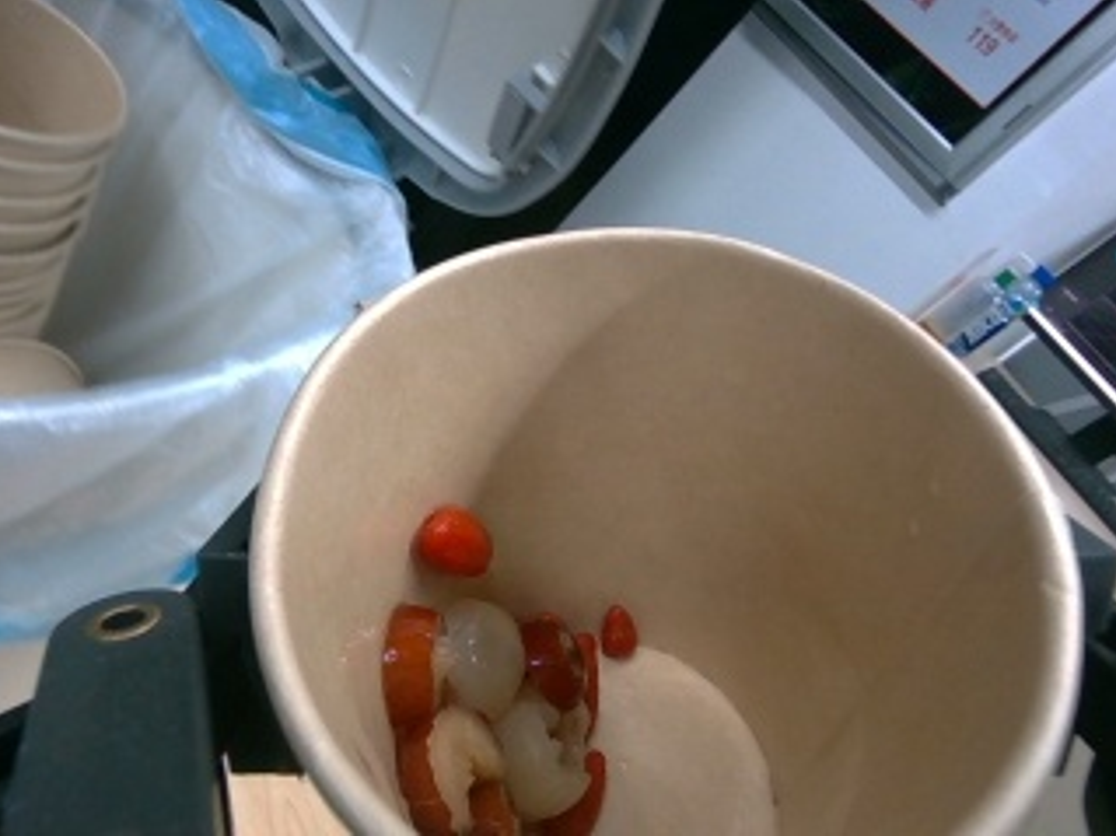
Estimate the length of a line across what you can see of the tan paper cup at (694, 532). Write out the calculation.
True span ≈ 7.3 cm
Endpoints: (253, 529), (1065, 535)
Span in pixels = sqrt((1065 - 253)^2 + (535 - 529)^2) = 812 px
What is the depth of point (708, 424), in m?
0.114
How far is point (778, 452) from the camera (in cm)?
10.7
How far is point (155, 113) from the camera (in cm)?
28.6
